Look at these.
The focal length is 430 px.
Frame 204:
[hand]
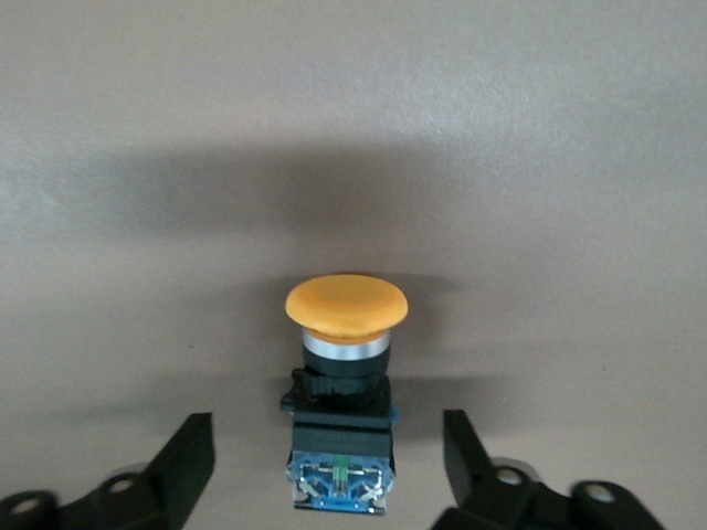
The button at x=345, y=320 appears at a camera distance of 0.13 m.
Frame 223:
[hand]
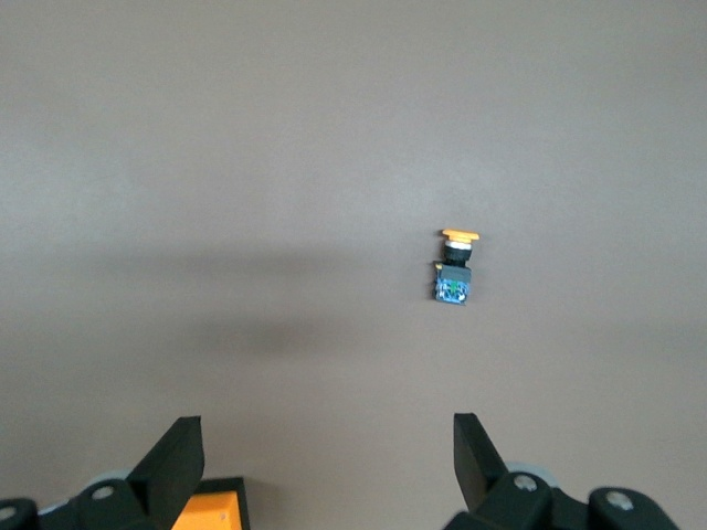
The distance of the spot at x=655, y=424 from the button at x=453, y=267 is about 0.31 m.
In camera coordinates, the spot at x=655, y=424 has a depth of 0.50 m.
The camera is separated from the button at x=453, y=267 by 0.45 m.
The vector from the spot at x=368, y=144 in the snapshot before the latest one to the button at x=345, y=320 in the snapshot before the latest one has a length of 0.06 m.
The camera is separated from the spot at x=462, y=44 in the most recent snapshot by 0.45 m.
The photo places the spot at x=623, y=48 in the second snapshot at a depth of 0.45 m.
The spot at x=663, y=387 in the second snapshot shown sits 0.49 m from the camera.
